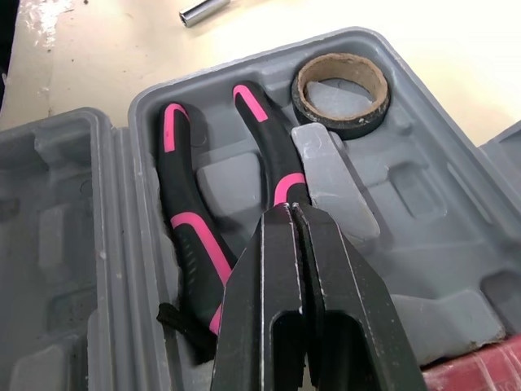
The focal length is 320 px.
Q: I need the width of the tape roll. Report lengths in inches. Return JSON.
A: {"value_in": 1.5}
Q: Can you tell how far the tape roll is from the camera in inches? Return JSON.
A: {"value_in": 5.3}
